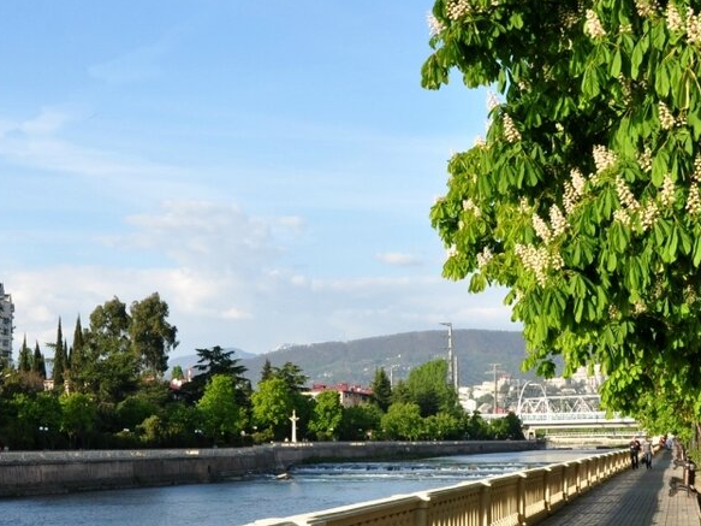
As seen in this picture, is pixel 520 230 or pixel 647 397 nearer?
pixel 520 230

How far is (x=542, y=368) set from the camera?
15343mm

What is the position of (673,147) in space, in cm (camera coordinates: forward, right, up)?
(811, 209, 74)

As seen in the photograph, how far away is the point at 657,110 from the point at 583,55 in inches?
44.4

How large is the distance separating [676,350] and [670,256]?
20.2 feet

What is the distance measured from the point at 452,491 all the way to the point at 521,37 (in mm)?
7288

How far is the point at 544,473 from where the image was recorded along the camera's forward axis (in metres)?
26.9

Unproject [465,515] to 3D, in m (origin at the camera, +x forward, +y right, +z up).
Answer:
(16.95, 1.58, -3.46)

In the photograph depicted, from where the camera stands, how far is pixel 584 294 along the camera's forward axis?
29.0 ft

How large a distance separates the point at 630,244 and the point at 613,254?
20 cm

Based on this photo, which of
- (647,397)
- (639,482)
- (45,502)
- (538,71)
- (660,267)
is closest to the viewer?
(660,267)

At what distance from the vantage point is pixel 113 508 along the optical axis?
64.2 m

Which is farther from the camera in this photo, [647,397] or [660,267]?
[647,397]

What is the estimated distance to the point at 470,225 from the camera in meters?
13.7

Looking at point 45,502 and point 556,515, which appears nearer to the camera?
point 556,515

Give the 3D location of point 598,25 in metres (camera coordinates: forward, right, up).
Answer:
(8.49, 1.67, 1.60)

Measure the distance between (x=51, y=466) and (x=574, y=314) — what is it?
243 feet

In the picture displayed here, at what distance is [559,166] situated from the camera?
1059 cm

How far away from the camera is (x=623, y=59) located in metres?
8.26

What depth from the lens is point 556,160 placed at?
10.5 m

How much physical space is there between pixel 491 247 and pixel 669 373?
3655 mm

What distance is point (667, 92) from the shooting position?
7650 mm

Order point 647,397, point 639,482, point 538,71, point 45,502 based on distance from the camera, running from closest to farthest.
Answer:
point 538,71
point 647,397
point 639,482
point 45,502
